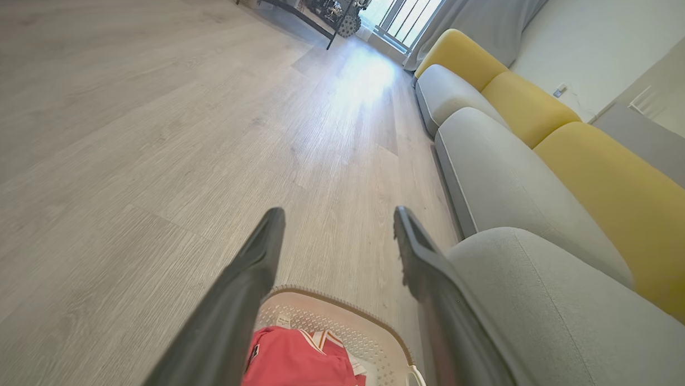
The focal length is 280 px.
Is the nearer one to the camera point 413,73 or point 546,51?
point 546,51

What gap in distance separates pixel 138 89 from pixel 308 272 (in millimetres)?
740

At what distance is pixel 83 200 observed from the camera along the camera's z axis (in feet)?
1.703

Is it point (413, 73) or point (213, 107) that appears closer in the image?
point (213, 107)

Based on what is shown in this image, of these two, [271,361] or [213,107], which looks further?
[213,107]

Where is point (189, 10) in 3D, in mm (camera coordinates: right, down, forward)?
(-786, -937, 1337)

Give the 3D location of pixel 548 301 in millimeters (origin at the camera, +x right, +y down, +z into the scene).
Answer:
(370, 196, 482)

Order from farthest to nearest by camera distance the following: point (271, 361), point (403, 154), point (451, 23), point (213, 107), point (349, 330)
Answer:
1. point (451, 23)
2. point (403, 154)
3. point (213, 107)
4. point (349, 330)
5. point (271, 361)

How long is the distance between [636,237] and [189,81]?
71.32 inches

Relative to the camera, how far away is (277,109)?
1.122m

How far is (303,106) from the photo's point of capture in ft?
4.139

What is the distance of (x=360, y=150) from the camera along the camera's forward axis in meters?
1.250

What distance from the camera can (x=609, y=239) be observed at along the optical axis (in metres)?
1.031

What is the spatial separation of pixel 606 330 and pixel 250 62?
4.953 ft

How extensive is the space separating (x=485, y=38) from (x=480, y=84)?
816 millimetres

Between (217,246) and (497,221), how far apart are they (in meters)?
0.898

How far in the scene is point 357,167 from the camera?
113.2cm

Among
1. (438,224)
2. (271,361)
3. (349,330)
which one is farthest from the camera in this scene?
(438,224)

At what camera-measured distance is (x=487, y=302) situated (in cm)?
56.0

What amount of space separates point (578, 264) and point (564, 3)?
3.310 meters

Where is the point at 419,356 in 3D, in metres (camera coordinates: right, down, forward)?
(0.185, 0.395, 0.667)

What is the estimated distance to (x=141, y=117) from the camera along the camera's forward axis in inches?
28.75

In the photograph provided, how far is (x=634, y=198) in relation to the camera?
3.583ft
